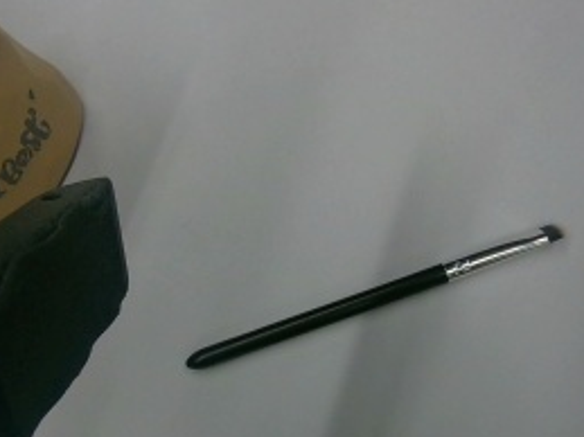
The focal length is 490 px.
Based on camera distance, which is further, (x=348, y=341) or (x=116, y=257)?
(x=348, y=341)

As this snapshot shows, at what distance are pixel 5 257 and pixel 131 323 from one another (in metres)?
0.143

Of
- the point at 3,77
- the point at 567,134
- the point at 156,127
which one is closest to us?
the point at 3,77

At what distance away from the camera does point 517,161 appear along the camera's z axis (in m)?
0.190

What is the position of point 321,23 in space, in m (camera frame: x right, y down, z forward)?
(0.013, -0.086, 0.214)

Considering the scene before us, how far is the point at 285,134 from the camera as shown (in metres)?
0.205

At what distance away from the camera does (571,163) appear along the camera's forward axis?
0.187 metres

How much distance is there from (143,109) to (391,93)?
10.6 cm

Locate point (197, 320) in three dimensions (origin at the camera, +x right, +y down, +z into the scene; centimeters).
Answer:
(-3.6, 3.9, 19.2)

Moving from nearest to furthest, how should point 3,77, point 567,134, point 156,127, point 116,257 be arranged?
point 116,257 → point 3,77 → point 567,134 → point 156,127

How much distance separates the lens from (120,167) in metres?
0.210

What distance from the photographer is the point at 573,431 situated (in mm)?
165

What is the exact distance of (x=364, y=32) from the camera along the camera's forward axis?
211 mm

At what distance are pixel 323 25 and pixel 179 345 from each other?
0.482 ft

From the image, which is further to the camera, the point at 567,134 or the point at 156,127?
the point at 156,127

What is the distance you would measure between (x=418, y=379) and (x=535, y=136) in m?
0.107

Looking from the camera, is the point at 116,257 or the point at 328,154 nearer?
the point at 116,257

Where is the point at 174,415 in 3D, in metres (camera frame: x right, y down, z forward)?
(-0.043, 0.073, 0.184)

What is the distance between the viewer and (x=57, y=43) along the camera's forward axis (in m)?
0.228

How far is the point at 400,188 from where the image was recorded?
0.636ft

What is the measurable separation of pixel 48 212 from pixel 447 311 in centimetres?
14.8

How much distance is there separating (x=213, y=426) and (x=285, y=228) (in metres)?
0.078

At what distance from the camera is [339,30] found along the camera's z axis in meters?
0.212
